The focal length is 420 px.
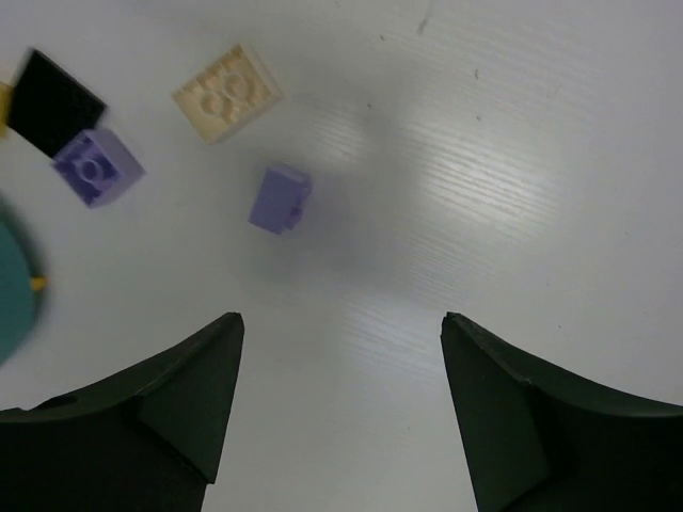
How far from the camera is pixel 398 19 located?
0.218 metres

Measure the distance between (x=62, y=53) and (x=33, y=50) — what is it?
0.015 m

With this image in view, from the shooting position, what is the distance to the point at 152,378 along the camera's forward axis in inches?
3.45

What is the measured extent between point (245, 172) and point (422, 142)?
104 mm

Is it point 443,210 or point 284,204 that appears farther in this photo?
point 443,210

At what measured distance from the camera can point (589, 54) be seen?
218 mm

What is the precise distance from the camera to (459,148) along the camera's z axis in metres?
0.236

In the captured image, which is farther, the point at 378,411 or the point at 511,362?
the point at 378,411

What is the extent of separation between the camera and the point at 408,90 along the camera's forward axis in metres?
0.228

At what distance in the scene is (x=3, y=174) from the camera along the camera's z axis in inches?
10.08

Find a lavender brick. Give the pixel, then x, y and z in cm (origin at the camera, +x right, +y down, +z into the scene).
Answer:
(281, 198), at (-3.6, -3.3, 22.1)

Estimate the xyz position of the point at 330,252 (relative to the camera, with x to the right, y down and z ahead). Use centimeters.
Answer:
(-1.2, -0.5, 25.9)

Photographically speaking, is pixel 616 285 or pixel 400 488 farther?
pixel 400 488

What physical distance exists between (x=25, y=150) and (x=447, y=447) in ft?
1.104

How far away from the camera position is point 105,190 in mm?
235

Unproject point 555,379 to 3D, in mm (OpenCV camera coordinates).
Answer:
(43, 24, 86)

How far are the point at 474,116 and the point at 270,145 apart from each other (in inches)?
4.55

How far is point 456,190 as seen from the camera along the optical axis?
0.798 ft
